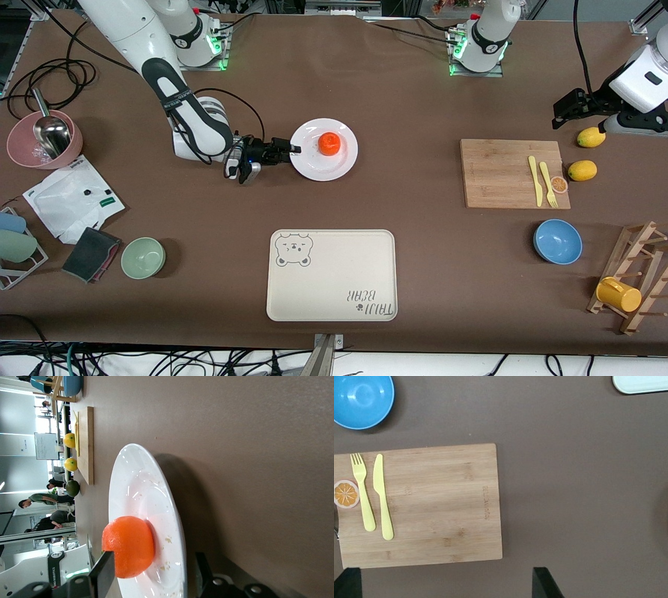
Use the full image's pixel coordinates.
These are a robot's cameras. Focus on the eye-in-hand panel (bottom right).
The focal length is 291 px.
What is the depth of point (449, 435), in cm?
57.6
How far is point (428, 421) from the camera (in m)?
0.572
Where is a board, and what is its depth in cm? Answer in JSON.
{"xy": [440, 506], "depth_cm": 57.8}
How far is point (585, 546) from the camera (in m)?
0.602
